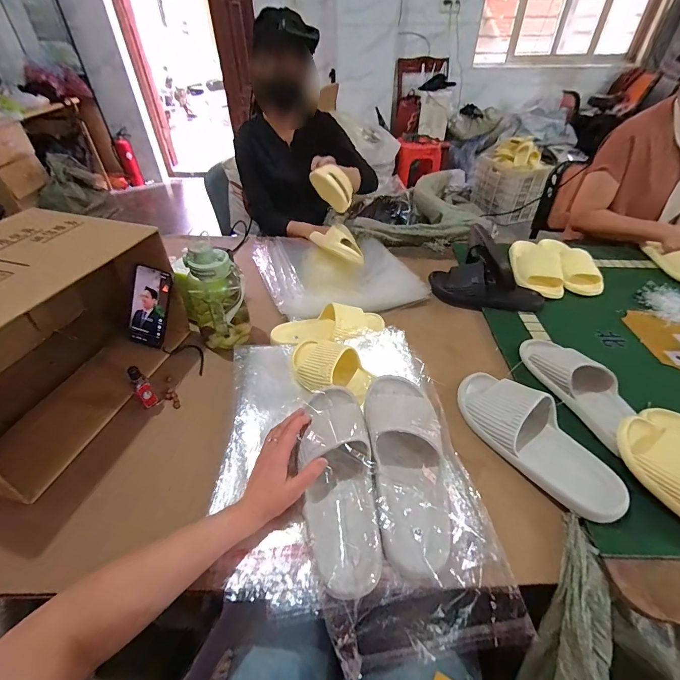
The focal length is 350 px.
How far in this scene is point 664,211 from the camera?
104.9 cm

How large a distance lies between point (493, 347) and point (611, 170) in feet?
2.628

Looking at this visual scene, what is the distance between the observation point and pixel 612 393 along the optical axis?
2.044ft

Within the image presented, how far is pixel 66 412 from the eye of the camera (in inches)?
22.79

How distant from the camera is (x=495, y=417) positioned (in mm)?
576

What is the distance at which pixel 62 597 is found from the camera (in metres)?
0.336

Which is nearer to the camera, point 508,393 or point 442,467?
point 442,467

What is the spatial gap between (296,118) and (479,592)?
128.3 centimetres

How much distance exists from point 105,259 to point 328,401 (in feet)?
1.340

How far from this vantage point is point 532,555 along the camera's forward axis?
0.450 m

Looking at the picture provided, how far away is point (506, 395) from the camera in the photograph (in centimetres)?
58.9

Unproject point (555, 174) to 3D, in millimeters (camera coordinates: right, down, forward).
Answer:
(880, -676, 1424)

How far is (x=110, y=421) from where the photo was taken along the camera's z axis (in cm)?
59.8

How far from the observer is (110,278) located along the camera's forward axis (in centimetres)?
85.2

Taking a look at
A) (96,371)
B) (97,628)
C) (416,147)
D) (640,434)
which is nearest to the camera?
(97,628)

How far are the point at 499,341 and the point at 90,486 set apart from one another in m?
0.781

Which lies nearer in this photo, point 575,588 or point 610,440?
point 575,588

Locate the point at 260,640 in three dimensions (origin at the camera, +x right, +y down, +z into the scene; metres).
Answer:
(-0.110, 0.413, 0.478)

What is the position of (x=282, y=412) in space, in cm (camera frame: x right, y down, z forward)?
(-9.5, 12.0, 57.8)

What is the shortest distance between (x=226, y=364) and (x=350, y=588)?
47.9 cm

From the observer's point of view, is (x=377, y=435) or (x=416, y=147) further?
(x=416, y=147)

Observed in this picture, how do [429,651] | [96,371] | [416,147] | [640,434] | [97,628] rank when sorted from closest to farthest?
[97,628]
[429,651]
[640,434]
[96,371]
[416,147]

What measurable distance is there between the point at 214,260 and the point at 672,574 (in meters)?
0.804
